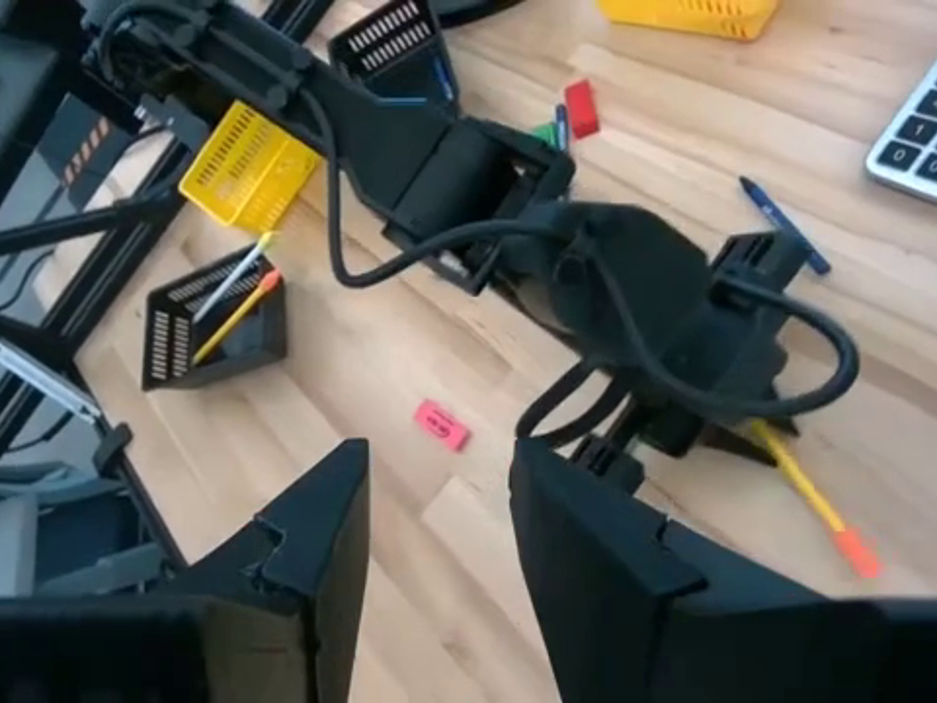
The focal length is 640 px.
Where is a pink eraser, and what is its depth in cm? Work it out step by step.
Location: (434, 418)
Edge pixels: (418, 407), (463, 442)
Span in pixels = sqrt((463 - 418)^2 + (442 - 407)^2) = 57 px
True span: about 4.7 cm
Depth = focal length * true span / span in pixels = 640 * 4.7 / 57 = 52.8 cm
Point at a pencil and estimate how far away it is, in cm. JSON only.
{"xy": [268, 282], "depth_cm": 54.8}
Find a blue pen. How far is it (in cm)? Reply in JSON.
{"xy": [818, 264], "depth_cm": 39.5}
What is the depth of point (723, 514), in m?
0.386
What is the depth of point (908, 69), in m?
0.407
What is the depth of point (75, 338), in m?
0.787
